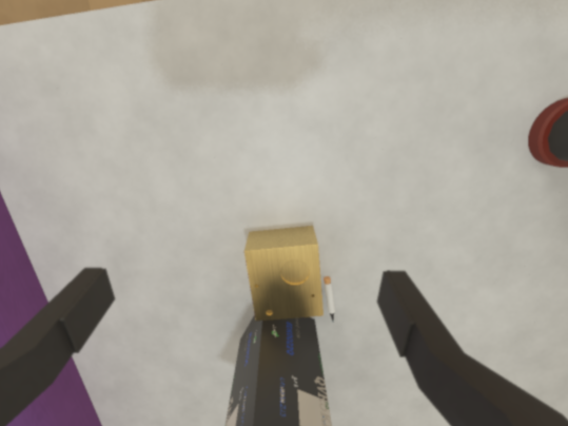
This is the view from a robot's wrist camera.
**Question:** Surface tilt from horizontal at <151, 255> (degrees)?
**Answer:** Approx. 0 degrees

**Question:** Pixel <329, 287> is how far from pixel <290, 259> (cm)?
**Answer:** Approx. 12 cm

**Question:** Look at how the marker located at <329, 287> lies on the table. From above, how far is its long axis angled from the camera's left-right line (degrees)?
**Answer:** Approx. 81 degrees

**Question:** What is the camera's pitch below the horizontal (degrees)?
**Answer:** Approx. 70 degrees

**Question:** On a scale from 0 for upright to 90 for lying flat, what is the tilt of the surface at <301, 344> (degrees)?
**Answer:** Approx. 0 degrees

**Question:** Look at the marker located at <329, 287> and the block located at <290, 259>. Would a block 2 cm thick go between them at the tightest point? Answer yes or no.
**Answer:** No

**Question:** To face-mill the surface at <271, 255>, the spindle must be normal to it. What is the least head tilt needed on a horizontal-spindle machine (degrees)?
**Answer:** Approx. 90 degrees

